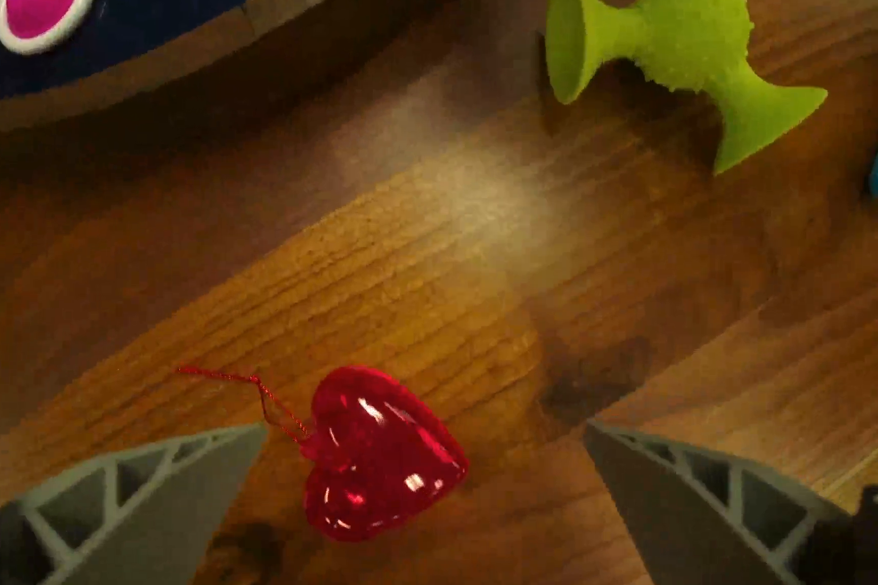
For the red translucent faceted heart, the width is 5.6cm.
